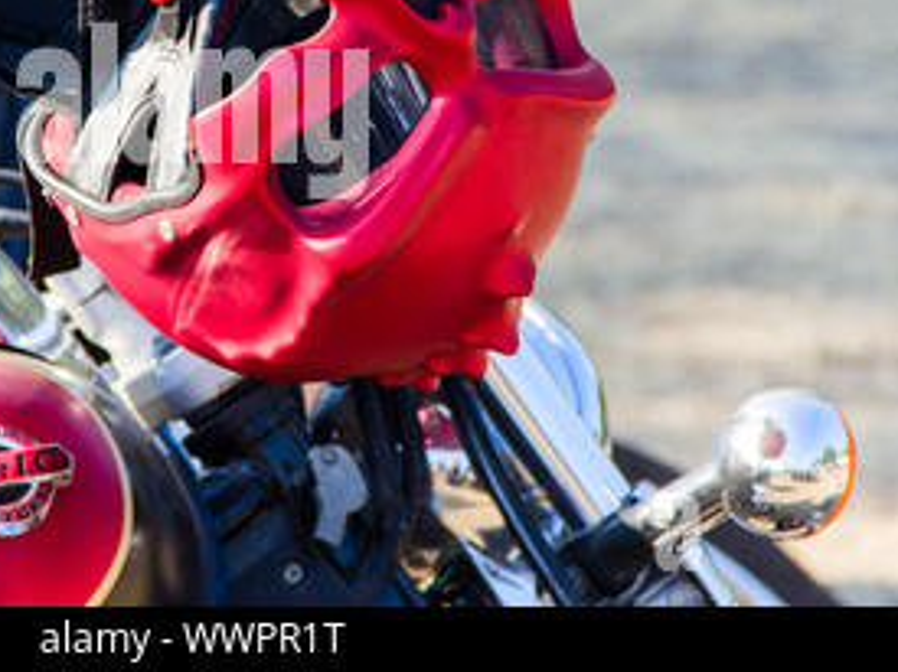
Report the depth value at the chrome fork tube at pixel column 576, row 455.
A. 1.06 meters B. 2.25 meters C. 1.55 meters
C
